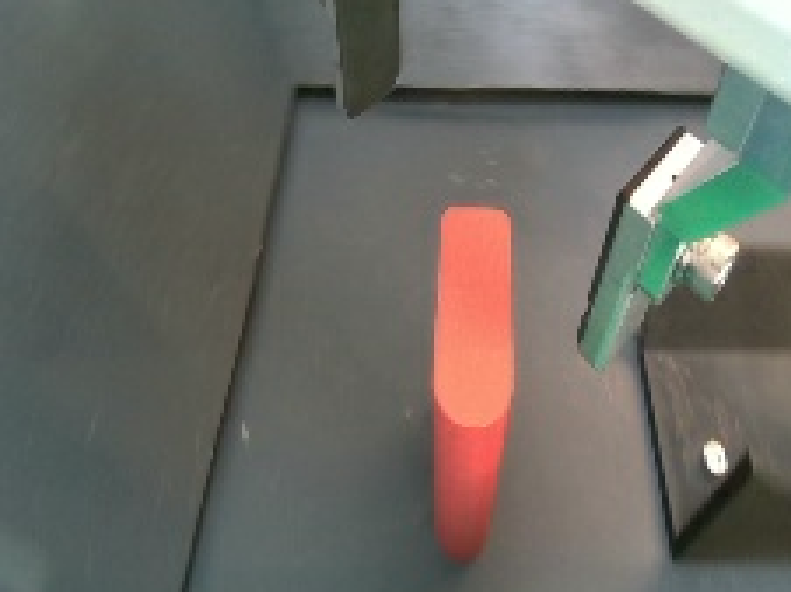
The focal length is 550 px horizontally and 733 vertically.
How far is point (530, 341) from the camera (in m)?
0.286
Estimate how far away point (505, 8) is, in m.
0.352
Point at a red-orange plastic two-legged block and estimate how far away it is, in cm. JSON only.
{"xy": [474, 310], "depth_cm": 17.3}
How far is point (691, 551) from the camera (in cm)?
22.8
